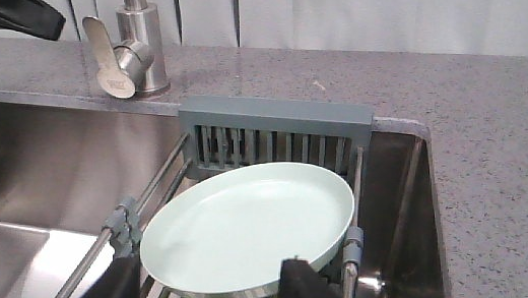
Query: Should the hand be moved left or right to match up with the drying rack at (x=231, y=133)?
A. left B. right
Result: B
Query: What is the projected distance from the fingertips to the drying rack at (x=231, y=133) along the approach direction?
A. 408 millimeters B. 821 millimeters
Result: A
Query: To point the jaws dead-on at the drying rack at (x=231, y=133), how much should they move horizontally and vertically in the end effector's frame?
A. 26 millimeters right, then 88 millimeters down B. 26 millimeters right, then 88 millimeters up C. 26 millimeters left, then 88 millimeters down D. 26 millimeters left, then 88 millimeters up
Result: A
